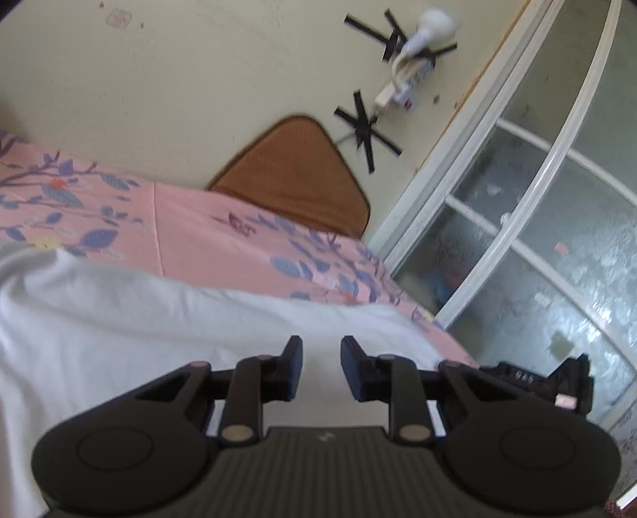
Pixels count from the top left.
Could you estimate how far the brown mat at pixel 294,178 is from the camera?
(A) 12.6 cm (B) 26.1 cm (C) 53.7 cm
C
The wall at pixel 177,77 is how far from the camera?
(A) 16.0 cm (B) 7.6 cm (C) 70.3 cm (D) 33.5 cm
D
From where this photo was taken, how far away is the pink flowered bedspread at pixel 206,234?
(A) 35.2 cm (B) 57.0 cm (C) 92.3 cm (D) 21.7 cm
A
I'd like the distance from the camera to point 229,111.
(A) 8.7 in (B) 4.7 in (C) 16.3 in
C
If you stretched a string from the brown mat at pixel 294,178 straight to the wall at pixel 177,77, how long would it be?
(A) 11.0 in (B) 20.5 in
A
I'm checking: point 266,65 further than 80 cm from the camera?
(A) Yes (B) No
B
